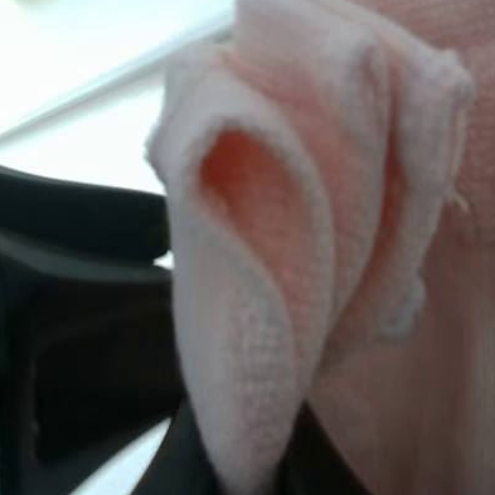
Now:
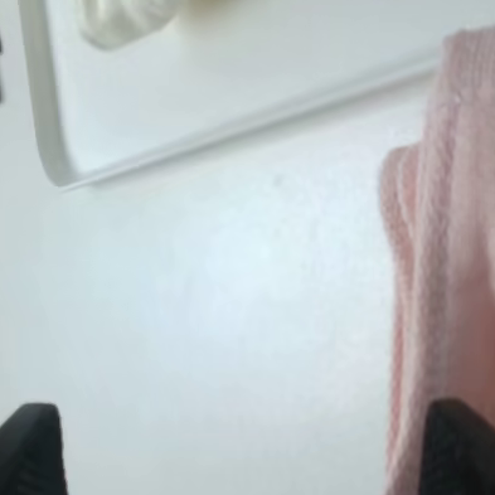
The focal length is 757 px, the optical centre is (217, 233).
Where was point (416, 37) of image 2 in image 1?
[200, 5]
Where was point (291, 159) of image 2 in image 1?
[118, 122]
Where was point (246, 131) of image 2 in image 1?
[79, 99]
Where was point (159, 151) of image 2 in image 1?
[9, 123]
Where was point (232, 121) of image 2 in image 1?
[66, 90]
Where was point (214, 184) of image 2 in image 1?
[59, 150]
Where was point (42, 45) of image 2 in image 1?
out of view
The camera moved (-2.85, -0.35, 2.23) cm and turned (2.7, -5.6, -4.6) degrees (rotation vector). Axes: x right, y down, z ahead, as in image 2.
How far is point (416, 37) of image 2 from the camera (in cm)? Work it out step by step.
Same point in image 1: (200, 5)
Lens distortion: small
Corrected for the turn = (200, 5) rotated by (-2.7, 5.6, 4.6) degrees = (291, 45)
Parallax in x = 291 - 416 = -125 px
Pixels from centre = 291 - 217 = 74 px
Depth = (focal length × move right - pixels from centre × move ahead) / parallax = (757 × (-2.85) - 74 × 2.23) / (-125) = (-2157.45 - 165.02) / (-125) = -2322.47 / (-125) = 18.6 cm
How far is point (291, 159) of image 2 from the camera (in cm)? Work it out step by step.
Same point in image 1: (118, 122)
Lens distortion: small
Corrected for the turn = (118, 122) rotated by (-2.7, 5.6, 4.6) degrees = (200, 154)
Parallax in x = 200 - 291 = -91 px
Pixels from centre = 200 - 217 = -17 px
Depth = (focal length × move right - pixels from centre × move ahead) / parallax = (757 × (-2.85) - (-17) × 2.23) / (-91) = (-2157.45 - (-37.91)) / (-91) = -2119.54 / (-91) = 23.3 cm
